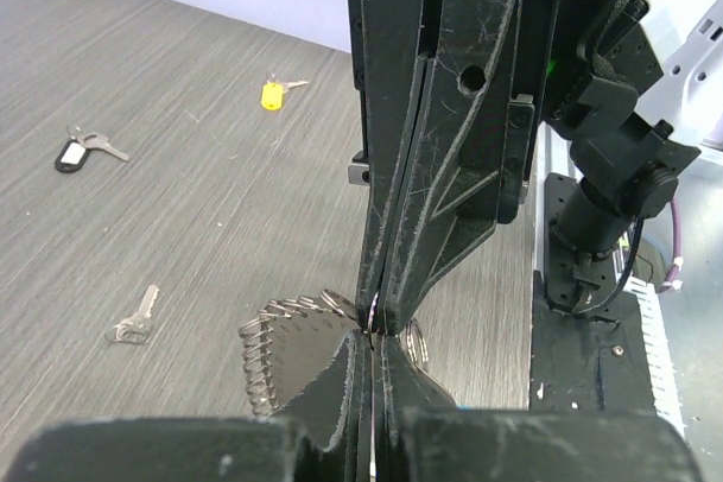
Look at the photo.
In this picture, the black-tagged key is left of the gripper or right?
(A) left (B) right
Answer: (A) left
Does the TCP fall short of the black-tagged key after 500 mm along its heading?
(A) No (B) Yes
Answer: (A) No
